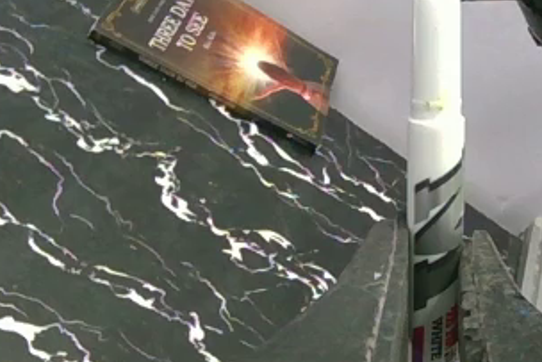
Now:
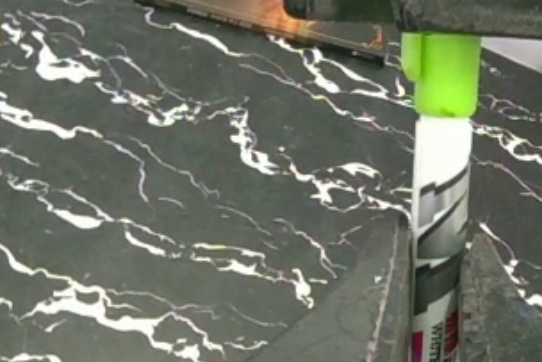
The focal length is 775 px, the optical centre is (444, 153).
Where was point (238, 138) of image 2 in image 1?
[162, 180]
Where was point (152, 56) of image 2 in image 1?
[94, 88]
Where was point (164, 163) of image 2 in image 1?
[84, 184]
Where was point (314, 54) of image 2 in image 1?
[250, 127]
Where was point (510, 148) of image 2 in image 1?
hidden
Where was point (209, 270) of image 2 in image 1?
[106, 293]
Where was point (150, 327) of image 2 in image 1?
[32, 333]
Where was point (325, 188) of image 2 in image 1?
[237, 246]
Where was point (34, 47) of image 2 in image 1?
out of view
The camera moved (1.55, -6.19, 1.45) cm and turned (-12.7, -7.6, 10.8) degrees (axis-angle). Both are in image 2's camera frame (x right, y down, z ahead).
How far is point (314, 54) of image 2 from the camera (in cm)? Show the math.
Match in image 1: (250, 127)
Lens distortion: small
With the camera's turn undone = (250, 127) rotated by (12.7, 7.6, -10.8) degrees = (335, -18)
Parallax in y = -18 − 54 = -72 px
Pixels from centre = -18 − 153 = -171 px
Depth = (focal length × move down − pixels from centre × move ahead) / parallax = (775 × (-6.19) − (-171) × 1.45) / (-72) = (-4797.25 − (-247.95)) / (-72) = -4549.3 / (-72) = 63.2 cm
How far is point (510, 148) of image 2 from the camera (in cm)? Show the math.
Match in image 1: hidden, so can't triangulate
Depth ≈ 65.1 cm
